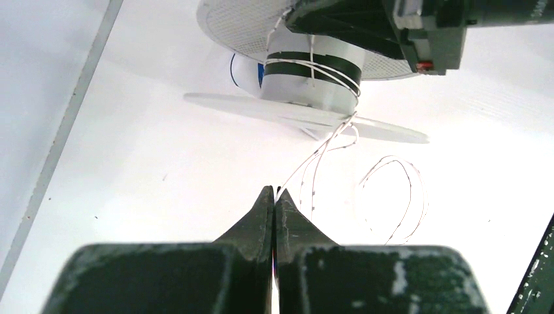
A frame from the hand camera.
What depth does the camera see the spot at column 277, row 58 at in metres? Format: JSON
{"estimate_m": 0.212}
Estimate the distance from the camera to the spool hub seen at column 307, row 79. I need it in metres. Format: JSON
{"estimate_m": 0.202}
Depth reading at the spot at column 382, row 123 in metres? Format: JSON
{"estimate_m": 0.206}
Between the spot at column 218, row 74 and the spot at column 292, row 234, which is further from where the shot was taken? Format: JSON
{"estimate": "spot at column 218, row 74"}
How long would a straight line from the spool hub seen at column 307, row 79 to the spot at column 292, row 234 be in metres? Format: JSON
{"estimate_m": 0.145}
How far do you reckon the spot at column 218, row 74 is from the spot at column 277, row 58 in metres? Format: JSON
{"estimate_m": 0.237}
